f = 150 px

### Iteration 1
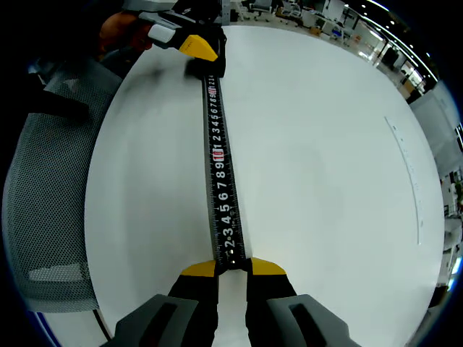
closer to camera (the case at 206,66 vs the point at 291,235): the point at 291,235

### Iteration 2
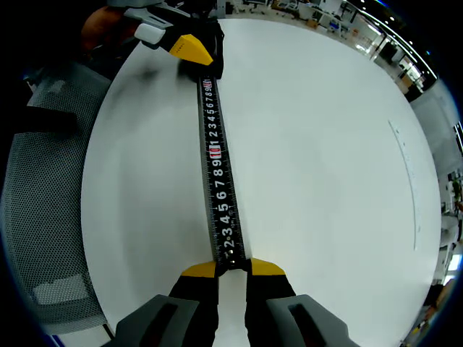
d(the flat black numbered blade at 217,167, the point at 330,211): 12.3 cm
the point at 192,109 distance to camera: 15.4 cm
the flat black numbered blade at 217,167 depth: 12.6 cm
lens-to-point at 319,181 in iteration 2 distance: 14.2 cm

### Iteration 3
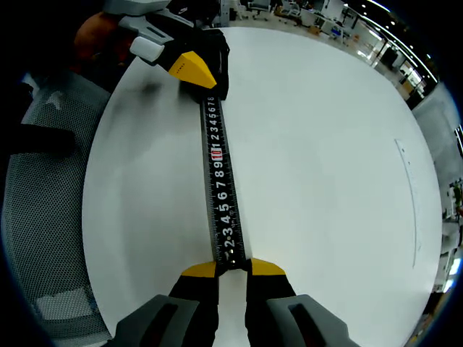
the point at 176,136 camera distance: 15.3 cm
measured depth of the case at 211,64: 12.4 cm
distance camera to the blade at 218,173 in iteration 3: 12.6 cm
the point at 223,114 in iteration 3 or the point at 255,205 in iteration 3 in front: the point at 255,205 in iteration 3

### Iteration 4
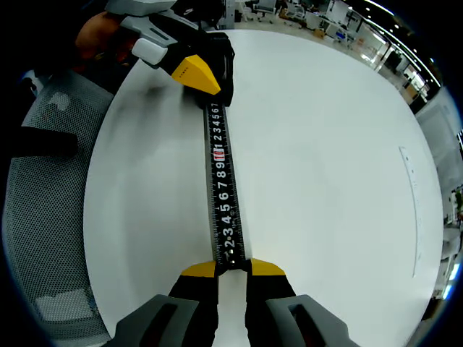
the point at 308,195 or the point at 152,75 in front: the point at 308,195
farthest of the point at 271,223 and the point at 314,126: the point at 314,126
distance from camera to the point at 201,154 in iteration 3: 14.8 cm
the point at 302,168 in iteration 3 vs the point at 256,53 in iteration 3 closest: the point at 302,168 in iteration 3

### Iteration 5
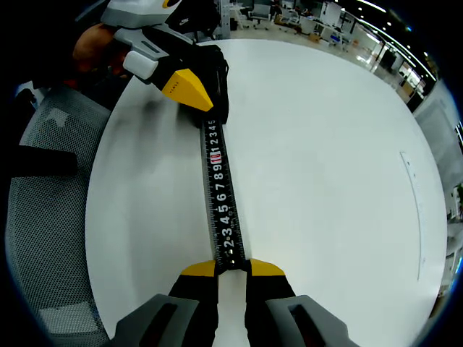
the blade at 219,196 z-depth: 12.3 cm
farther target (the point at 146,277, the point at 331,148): the point at 331,148
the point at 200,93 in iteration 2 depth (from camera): 14.5 cm
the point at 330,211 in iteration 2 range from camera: 13.6 cm
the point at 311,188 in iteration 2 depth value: 14.0 cm
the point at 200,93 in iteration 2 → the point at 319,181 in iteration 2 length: 15.9 cm
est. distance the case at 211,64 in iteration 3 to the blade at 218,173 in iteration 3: 11.9 cm
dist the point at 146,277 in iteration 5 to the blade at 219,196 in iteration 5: 11.5 cm
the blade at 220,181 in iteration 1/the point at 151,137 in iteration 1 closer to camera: the blade at 220,181 in iteration 1
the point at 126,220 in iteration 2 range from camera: 12.9 cm
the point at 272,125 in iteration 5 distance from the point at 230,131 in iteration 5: 5.0 cm
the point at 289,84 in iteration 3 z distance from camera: 17.8 cm
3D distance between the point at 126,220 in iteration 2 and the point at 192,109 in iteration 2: 14.2 cm
